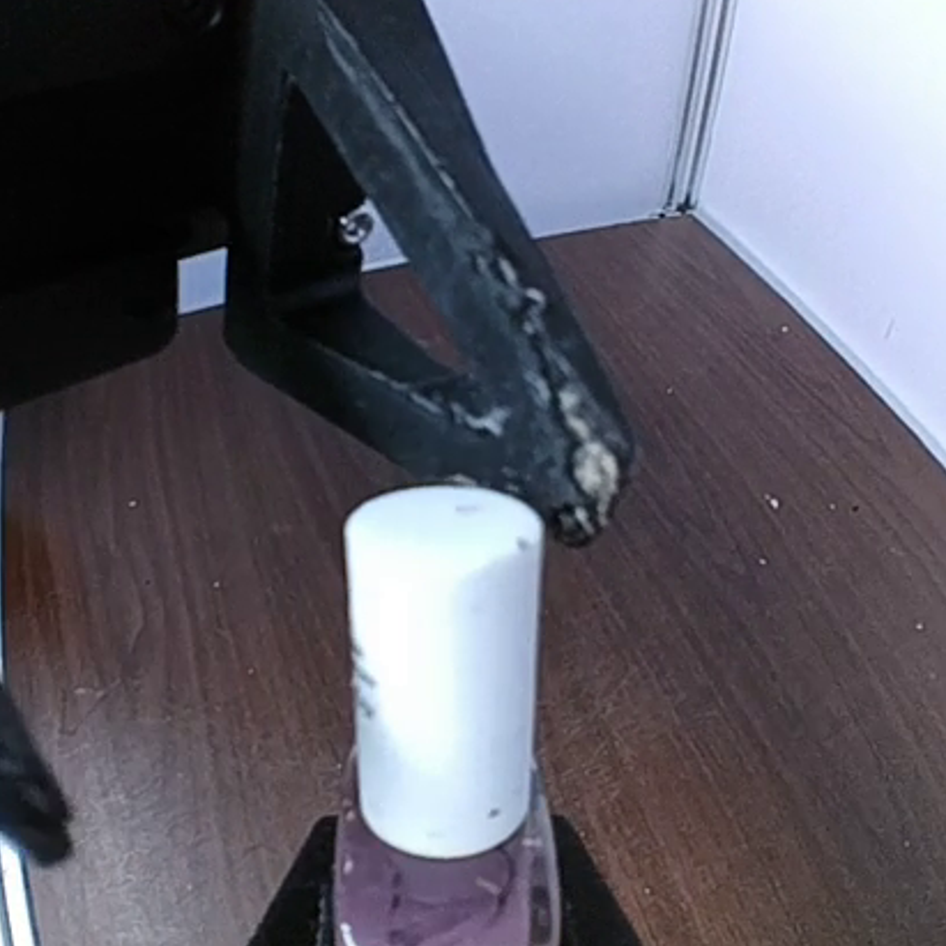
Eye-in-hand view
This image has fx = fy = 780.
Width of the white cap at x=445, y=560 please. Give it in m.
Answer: 0.015 m
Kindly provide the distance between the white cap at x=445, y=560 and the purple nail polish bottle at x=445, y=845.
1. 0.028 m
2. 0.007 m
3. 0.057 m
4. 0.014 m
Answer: 1
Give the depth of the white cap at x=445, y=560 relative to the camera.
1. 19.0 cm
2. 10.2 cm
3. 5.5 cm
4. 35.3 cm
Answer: 3
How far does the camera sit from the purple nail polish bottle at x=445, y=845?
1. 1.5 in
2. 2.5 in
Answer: 2
